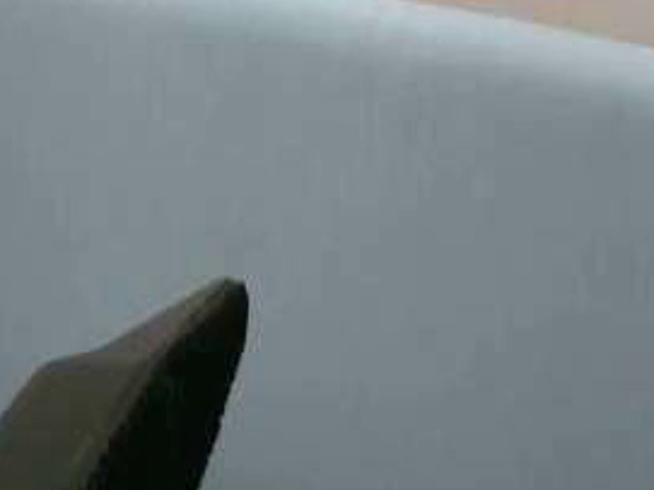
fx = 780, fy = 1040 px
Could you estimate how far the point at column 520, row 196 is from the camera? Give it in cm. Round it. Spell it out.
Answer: forty-two centimetres
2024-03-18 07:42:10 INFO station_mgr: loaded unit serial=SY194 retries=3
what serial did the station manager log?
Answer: The logged serial is SY194.
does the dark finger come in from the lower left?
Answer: Yes, from the lower left.
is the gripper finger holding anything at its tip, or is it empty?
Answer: The visible fingertip isn't holding anything.
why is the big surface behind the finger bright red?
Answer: It's not red, it's bluish grey.
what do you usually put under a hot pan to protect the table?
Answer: A trivet or heatproof mat.
